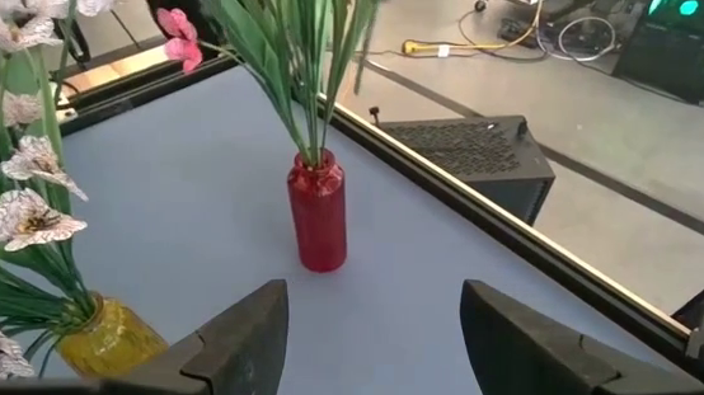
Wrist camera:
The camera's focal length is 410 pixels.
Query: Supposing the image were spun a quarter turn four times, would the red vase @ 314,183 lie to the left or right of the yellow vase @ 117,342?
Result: right
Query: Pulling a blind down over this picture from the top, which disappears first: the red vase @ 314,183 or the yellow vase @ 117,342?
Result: the red vase
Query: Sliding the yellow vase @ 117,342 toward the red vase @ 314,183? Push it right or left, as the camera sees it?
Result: right
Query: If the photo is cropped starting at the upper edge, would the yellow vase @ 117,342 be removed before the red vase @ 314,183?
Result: no
